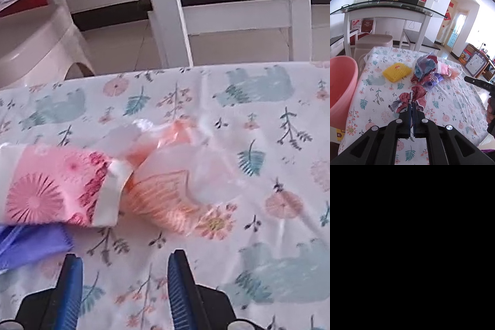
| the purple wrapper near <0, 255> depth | 19.0cm. |
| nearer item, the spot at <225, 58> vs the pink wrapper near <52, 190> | The pink wrapper near <52, 190>. |
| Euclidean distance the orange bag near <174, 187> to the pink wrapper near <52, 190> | 6.8cm. |
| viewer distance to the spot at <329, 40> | 133.5cm. |
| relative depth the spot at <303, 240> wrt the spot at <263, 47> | -116.1cm. |
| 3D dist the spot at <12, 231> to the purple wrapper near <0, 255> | 1.7cm. |
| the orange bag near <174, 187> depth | 17.9cm. |
